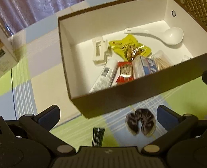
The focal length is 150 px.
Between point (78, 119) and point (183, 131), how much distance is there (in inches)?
11.46

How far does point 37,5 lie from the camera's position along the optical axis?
1.229 meters

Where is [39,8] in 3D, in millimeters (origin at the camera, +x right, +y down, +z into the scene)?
(-663, -750, 1259)

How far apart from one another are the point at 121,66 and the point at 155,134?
18.1 cm

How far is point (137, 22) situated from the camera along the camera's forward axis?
0.443 metres

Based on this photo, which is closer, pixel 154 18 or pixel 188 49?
pixel 188 49

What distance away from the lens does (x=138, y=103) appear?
1.112 feet

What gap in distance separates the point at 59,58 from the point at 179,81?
344mm

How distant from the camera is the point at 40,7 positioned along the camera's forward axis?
1.258 m

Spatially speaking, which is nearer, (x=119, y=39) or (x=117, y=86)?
(x=117, y=86)

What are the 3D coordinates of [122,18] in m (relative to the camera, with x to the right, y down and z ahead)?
(0.057, -0.196, 0.413)

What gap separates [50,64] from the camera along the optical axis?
0.429 metres

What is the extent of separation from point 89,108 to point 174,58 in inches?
10.74

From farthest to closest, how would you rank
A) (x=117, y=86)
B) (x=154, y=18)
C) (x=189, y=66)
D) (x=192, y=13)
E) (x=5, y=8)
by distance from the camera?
(x=5, y=8) → (x=154, y=18) → (x=192, y=13) → (x=189, y=66) → (x=117, y=86)

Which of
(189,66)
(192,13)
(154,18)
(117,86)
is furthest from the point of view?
(154,18)

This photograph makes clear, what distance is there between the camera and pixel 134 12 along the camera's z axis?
0.403m

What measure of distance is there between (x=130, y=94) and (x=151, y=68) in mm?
94

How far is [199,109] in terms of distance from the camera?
0.301 m

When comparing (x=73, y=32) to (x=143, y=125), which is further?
(x=73, y=32)

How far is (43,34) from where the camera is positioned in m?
0.505

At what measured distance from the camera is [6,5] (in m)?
1.026

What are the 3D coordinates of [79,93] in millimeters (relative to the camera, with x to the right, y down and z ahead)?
(-55, 22, 339)

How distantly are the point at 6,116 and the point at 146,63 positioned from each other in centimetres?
40.6
